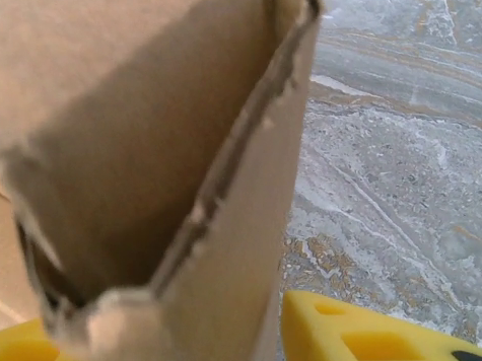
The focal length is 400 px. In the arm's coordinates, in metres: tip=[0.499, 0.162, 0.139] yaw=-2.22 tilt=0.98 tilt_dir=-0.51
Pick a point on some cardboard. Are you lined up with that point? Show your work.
Cardboard: at (118, 89)
Where the gripper would land if lowered vertically: (253, 352)
Offset right in the picture ≈ -0.004 m
Offset up in the picture ≈ 0.028 m
Picture right, in the arm's axes = (cos(yaw), sin(yaw)) = (cos(-2.22), sin(-2.22)) = (-0.605, -0.797)
Picture up, in the arm's axes = (-sin(yaw), cos(yaw)) = (0.797, -0.605)
Move = offset right × picture right + offset up × picture up = -0.004 × (-0.605, -0.797) + 0.028 × (0.797, -0.605) = (0.025, -0.014) m
Goal = tip + move = (0.499, 0.162) + (0.025, -0.014) = (0.524, 0.148) m
Distance to move = √(0.025² + (-0.014)²) = 0.029 m
Lined up (within 0.02 m)? 0.029 ≥ 0.02, so no
